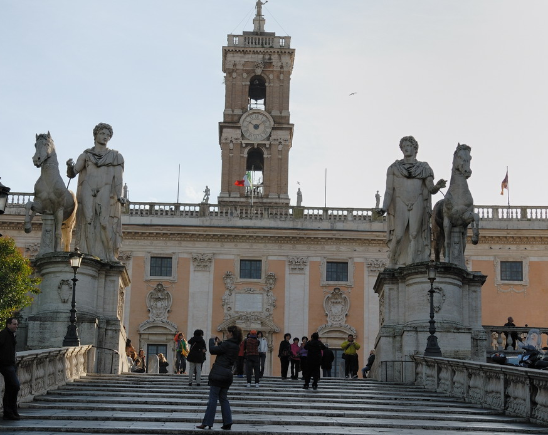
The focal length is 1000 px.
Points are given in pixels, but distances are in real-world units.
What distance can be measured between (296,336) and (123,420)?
43214mm

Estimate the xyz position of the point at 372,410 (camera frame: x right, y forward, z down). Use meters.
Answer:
(1.81, 18.46, 3.56)

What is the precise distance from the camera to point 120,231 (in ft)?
90.6

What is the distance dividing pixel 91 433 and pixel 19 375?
3.95 m

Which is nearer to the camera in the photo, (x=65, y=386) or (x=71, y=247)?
(x=65, y=386)

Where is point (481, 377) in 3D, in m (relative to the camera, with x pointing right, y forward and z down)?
(4.13, 19.98, 3.19)

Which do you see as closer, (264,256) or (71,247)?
(71,247)

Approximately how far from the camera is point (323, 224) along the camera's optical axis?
200 feet

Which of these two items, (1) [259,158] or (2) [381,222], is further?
(1) [259,158]

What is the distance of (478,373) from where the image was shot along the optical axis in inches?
795

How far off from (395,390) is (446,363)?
1434mm

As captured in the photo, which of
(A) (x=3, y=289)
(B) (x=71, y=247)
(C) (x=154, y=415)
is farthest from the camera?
(A) (x=3, y=289)

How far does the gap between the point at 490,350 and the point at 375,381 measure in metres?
3.60

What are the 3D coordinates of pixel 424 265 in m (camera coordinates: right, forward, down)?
(3.92, 26.16, 1.25)

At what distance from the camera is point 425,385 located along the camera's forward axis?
24073 mm

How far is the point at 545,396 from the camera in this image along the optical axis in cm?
1665

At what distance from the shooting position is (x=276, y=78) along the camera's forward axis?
7446 cm

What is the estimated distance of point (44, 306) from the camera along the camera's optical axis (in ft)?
85.4

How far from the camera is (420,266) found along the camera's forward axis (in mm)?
26219

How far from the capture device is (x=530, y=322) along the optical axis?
195 feet

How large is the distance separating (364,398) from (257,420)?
188 inches

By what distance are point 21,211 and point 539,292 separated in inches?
1232

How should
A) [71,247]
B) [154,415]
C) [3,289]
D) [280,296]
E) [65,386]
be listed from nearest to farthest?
[154,415]
[65,386]
[71,247]
[3,289]
[280,296]
